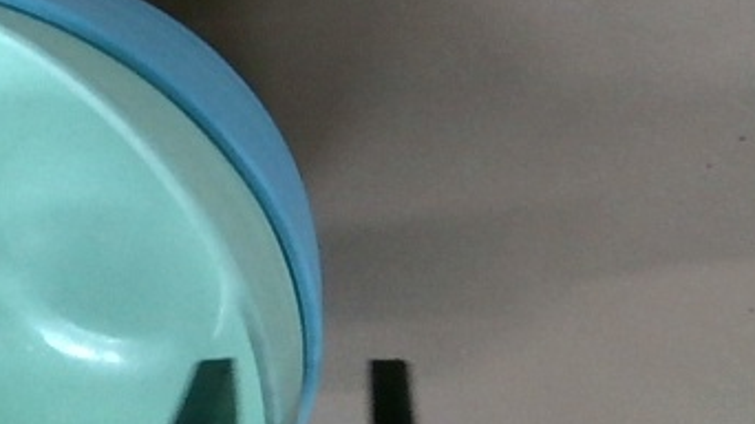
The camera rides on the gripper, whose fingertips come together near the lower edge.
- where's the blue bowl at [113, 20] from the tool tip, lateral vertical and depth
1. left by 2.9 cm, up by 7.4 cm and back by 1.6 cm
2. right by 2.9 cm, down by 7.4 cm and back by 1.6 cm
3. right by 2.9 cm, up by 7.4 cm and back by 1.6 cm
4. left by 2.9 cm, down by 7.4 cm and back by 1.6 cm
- 1
